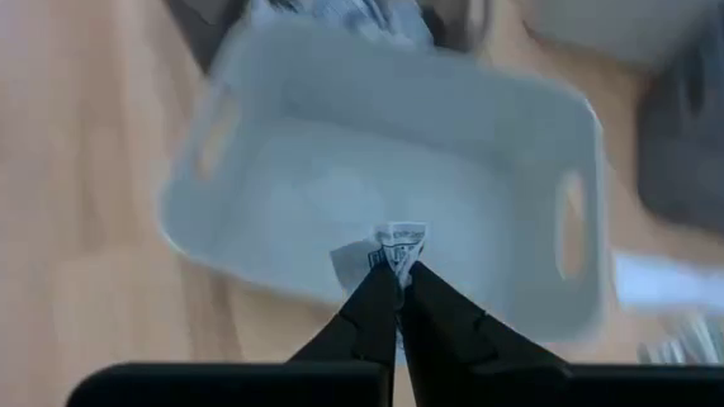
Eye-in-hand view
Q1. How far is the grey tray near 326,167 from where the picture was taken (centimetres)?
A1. 27.6 centimeters.

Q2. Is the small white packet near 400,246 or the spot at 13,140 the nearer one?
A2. The small white packet near 400,246.

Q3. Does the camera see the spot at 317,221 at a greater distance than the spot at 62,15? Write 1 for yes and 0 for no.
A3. 0

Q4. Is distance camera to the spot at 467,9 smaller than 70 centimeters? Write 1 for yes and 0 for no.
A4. 1

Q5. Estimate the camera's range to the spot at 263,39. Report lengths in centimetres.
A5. 22.2 centimeters.

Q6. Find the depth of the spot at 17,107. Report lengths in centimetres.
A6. 27.3 centimeters.

